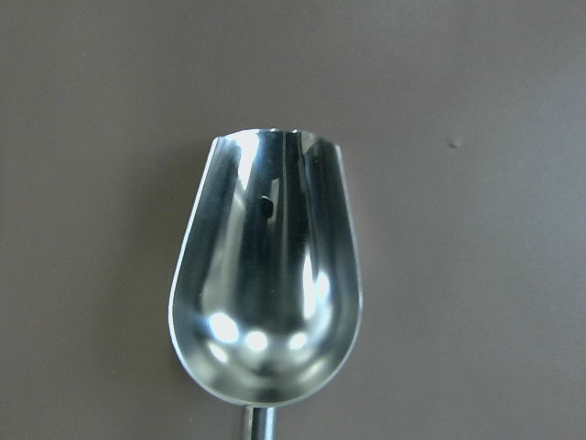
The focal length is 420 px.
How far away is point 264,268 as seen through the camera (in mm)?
239

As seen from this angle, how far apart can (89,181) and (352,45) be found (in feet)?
0.591

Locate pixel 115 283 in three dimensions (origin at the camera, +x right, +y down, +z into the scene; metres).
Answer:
(-0.110, 0.040, 0.260)

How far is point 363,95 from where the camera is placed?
25.5 cm

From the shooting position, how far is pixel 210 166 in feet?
0.783

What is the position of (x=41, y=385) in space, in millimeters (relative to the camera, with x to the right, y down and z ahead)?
(-157, 104, 262)

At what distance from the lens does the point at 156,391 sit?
26.0cm

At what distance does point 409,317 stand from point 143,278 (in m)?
0.164

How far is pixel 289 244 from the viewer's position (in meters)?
0.239

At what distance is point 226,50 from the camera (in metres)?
0.258

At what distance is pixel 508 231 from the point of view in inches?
9.94

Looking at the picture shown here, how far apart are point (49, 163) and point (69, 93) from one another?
0.146 feet

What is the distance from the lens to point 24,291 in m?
0.262

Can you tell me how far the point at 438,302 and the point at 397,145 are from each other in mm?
97

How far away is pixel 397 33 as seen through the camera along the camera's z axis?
0.254 metres

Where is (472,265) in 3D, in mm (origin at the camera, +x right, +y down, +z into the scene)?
(106, 28, 253)

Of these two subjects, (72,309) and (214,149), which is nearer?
(214,149)

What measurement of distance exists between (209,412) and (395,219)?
0.163 meters

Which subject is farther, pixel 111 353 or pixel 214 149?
pixel 111 353

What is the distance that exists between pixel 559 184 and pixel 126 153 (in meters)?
0.262
